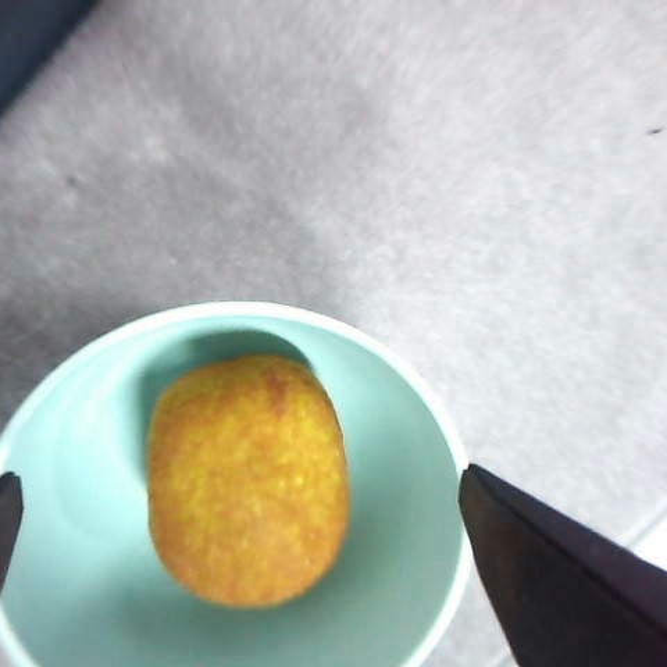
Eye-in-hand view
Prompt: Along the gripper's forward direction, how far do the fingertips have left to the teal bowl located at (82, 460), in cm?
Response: 5.7 cm

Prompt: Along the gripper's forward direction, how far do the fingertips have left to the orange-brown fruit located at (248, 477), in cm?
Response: 3.2 cm

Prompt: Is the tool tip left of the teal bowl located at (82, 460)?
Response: no

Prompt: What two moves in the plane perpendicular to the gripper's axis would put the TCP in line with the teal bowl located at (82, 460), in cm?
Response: left: 4.9 cm, down: 3.0 cm

